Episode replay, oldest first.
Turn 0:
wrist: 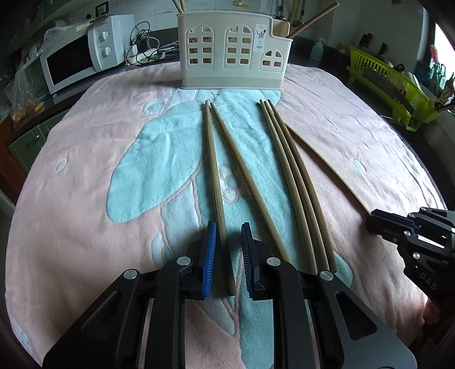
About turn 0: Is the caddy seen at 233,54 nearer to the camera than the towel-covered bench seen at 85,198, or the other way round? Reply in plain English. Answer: The towel-covered bench, it seems.
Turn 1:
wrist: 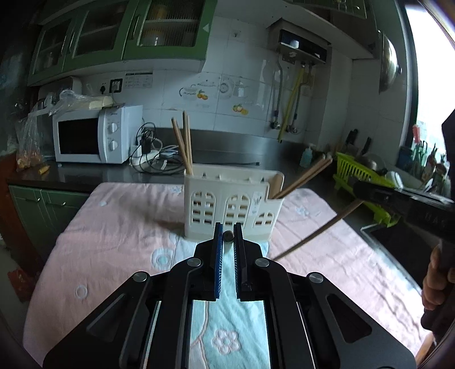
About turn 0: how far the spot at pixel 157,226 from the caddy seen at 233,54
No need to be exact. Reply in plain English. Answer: About 27 cm.
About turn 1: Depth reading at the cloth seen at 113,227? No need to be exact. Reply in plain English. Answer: About 32 cm from the camera.
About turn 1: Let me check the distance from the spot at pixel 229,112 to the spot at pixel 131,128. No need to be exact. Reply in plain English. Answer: Somewhere around 58 cm.
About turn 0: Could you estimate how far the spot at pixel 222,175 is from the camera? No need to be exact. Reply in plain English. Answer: About 16 cm from the camera.
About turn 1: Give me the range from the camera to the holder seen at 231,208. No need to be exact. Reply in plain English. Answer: Estimated at 31 cm.
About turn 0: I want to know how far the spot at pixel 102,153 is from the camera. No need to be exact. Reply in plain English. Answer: About 17 cm.
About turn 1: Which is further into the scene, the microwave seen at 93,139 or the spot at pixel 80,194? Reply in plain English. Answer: The microwave seen at 93,139 is the farther one.
